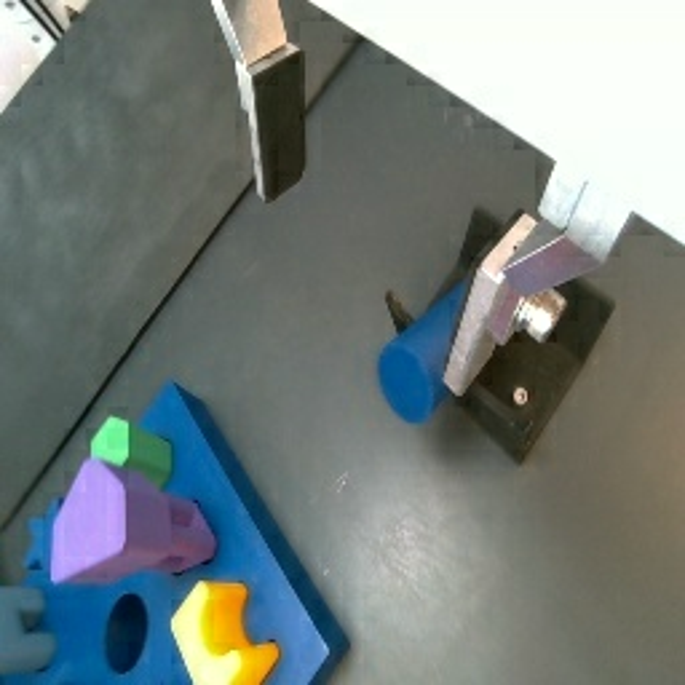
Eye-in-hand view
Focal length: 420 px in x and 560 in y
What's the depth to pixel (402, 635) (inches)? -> 12.1
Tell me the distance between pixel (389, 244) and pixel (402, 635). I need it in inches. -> 10.1
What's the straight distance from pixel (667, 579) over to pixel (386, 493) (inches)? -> 7.4
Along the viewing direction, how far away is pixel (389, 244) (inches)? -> 16.2
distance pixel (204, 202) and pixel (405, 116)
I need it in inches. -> 9.3
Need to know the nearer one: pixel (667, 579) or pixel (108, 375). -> pixel (667, 579)
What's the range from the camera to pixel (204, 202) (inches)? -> 19.0
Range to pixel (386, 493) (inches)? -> 13.5
